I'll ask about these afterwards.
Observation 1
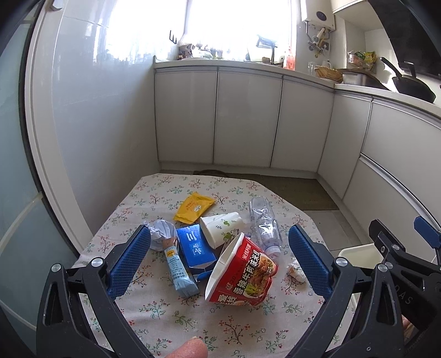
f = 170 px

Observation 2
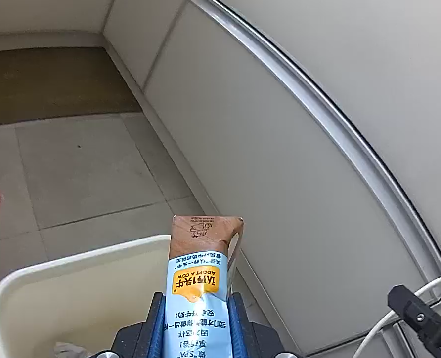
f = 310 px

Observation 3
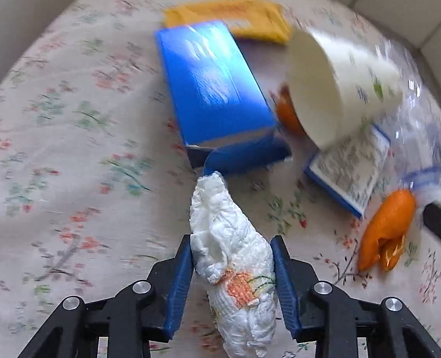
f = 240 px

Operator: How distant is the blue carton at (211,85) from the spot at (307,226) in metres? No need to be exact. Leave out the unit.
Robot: 0.11
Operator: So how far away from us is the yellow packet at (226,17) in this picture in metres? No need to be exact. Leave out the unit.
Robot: 0.20
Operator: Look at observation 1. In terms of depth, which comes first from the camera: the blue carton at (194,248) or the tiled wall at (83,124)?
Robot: blue carton
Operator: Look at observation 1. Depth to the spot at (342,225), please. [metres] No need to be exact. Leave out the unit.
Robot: 0.78
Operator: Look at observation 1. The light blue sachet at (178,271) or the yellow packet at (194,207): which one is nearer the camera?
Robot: light blue sachet
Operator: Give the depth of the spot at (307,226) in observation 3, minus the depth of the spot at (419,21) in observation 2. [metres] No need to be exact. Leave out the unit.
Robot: -0.14
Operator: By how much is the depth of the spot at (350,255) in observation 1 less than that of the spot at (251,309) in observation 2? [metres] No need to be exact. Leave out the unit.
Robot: 0.27
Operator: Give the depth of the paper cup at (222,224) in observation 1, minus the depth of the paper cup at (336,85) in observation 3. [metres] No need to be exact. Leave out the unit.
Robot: 0.23
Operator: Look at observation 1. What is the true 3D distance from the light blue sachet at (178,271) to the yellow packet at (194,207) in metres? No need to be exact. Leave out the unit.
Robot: 0.22
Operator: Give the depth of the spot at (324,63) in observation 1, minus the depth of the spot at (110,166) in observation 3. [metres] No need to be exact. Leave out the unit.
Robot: 0.93
